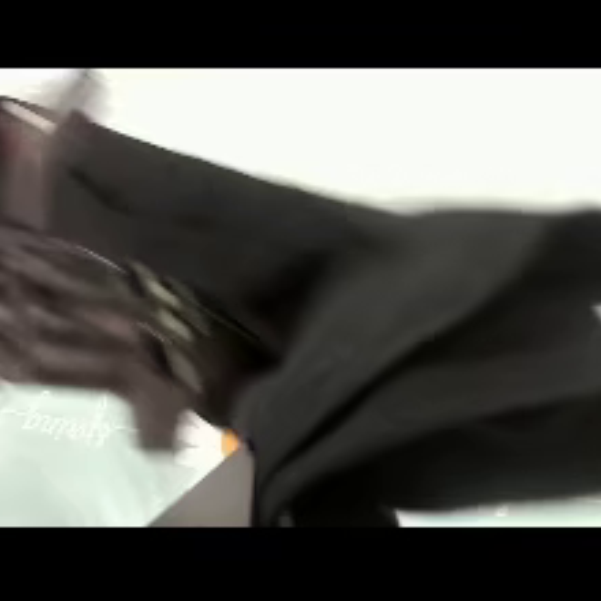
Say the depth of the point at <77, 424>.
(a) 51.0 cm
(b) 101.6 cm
a
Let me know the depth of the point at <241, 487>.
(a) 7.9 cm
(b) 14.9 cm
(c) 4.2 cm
b
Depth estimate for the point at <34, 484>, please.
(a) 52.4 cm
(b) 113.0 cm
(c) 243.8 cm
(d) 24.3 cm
a
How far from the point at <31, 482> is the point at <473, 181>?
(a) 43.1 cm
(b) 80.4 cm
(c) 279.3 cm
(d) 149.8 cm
a
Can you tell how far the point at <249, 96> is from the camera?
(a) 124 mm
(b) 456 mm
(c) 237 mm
b
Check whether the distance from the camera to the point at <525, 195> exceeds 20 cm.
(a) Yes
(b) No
a
